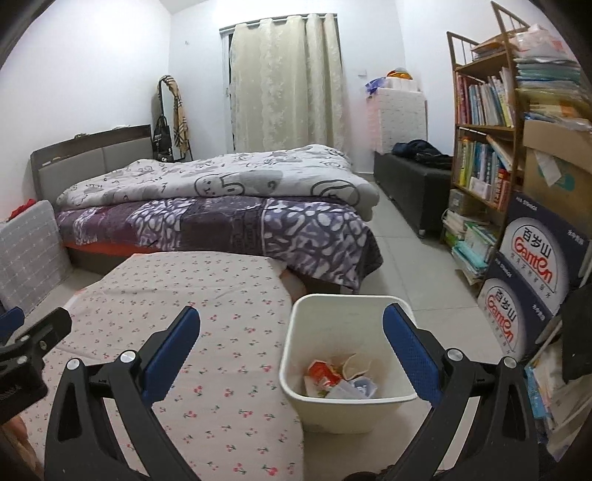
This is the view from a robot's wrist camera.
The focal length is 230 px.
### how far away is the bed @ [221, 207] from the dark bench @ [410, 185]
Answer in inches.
Roughly 44.0in.

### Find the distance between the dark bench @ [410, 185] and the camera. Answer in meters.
1.221m.

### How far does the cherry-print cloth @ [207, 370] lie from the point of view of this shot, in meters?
Around 0.289m.

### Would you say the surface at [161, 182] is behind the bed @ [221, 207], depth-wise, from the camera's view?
yes

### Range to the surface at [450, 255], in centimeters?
Estimated at 100.3cm.

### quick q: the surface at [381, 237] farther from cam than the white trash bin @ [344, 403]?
yes

